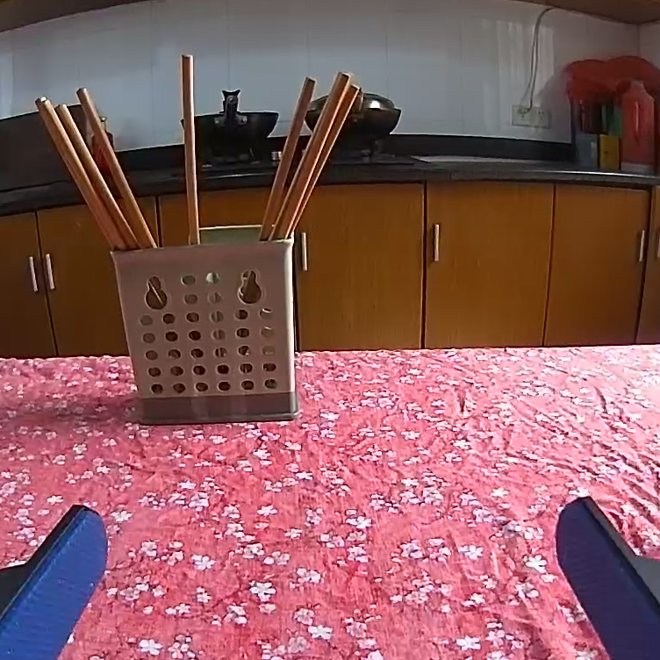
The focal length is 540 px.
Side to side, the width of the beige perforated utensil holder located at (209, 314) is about 128 millimeters.
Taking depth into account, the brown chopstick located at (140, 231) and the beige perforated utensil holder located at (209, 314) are 78 millimeters apart.
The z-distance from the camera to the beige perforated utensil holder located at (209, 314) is 385 millimeters.
